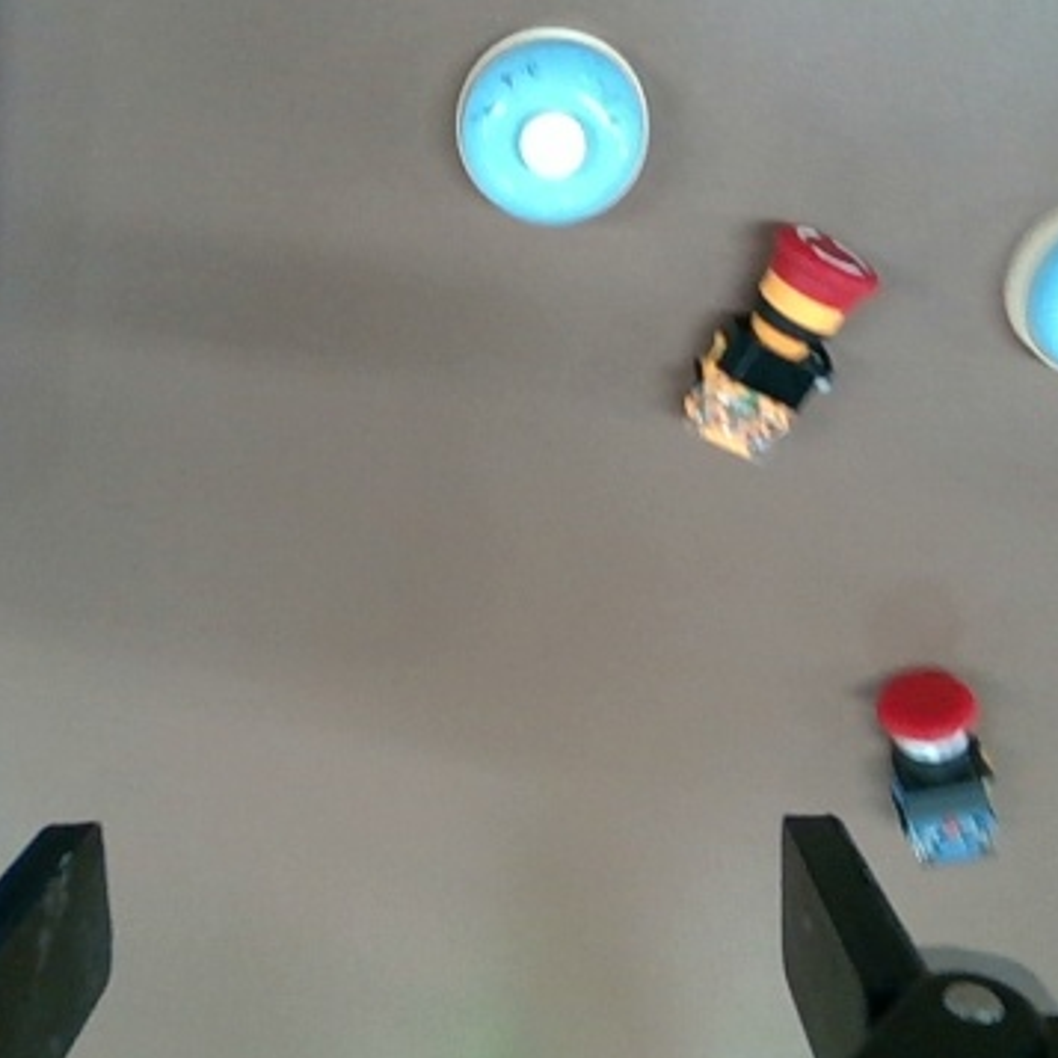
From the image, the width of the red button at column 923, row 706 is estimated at 3.7 cm.
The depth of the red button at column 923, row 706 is 45.4 cm.
